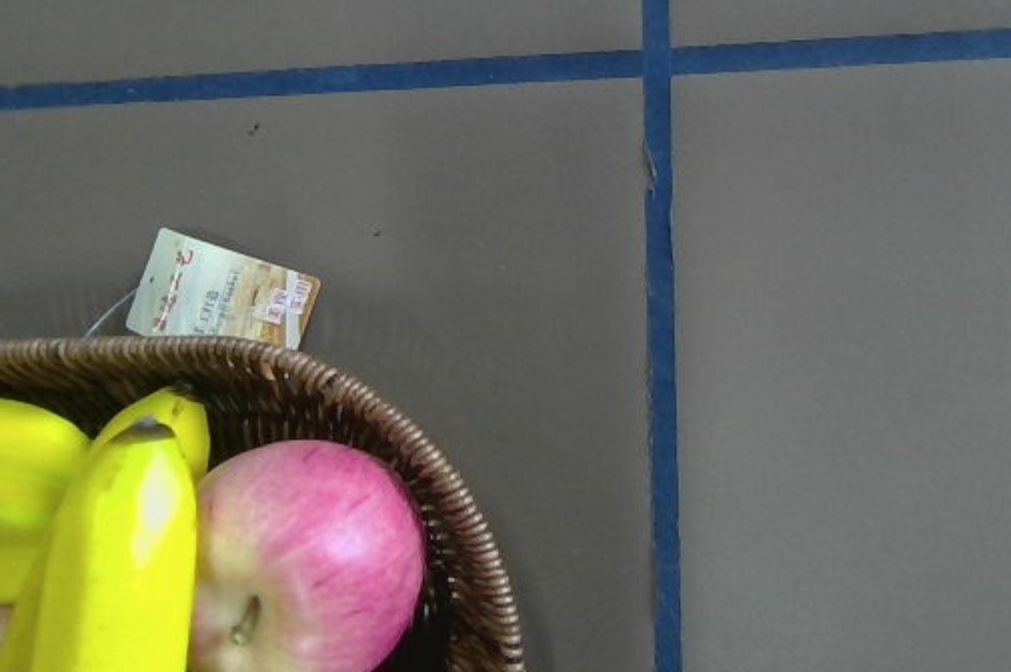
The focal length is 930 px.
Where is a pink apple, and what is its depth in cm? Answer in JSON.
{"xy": [311, 535], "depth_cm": 28.0}
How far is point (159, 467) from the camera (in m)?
0.266
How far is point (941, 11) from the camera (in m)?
0.321
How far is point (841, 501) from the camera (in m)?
0.333
